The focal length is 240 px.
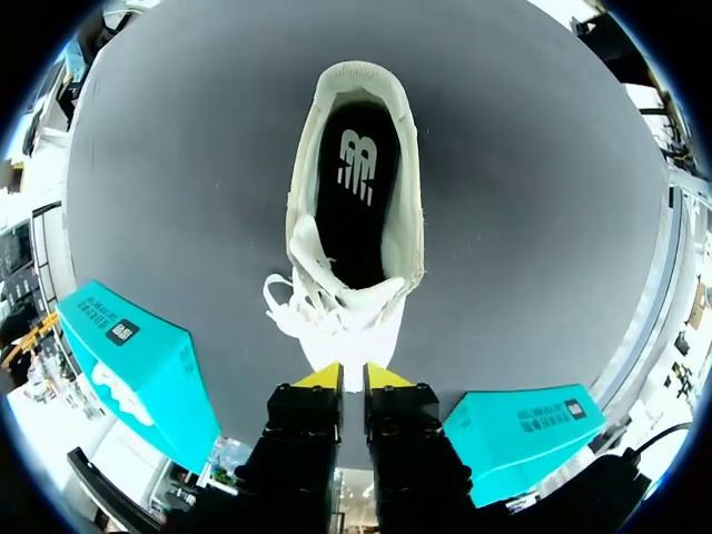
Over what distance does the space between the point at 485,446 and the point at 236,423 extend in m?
0.448

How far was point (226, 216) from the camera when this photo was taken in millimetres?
226

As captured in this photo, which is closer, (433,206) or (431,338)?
(433,206)

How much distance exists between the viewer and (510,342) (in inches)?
10.31

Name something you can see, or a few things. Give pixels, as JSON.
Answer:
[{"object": "laces", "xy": [307, 307]}]

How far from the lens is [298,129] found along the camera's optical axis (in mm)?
194

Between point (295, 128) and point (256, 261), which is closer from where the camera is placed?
point (295, 128)

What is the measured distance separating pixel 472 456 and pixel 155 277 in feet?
1.693

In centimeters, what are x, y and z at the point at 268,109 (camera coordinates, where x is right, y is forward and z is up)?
(-8.7, 18.6, 16.6)

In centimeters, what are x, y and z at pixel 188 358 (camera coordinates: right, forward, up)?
(-25.8, 28.1, -13.4)

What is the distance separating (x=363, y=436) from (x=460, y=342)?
0.248m

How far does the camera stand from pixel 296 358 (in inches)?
11.19

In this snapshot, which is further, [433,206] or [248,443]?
[248,443]

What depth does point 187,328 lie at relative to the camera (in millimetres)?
286

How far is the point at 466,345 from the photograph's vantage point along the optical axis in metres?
0.265

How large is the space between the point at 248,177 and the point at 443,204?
0.651 ft

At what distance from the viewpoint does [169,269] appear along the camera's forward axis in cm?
25.4

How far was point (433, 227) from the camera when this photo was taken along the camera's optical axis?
0.220 meters
